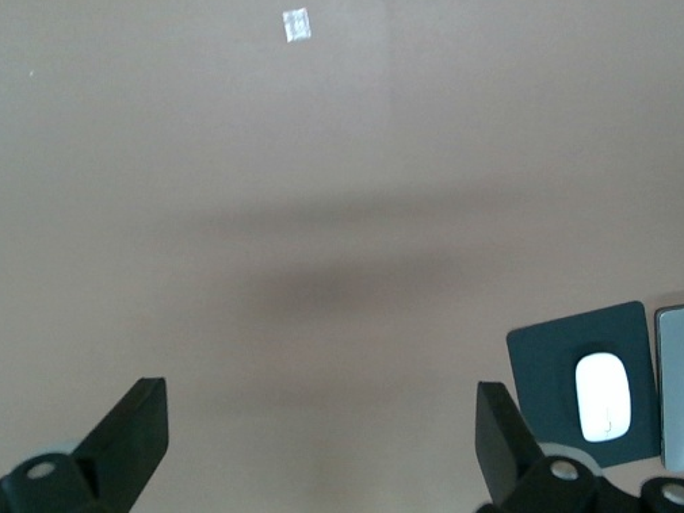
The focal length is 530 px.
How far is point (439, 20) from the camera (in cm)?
53.9
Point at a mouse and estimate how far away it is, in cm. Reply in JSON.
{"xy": [600, 371], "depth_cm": 60.1}
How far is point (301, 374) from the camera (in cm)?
60.9
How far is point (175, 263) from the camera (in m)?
0.582
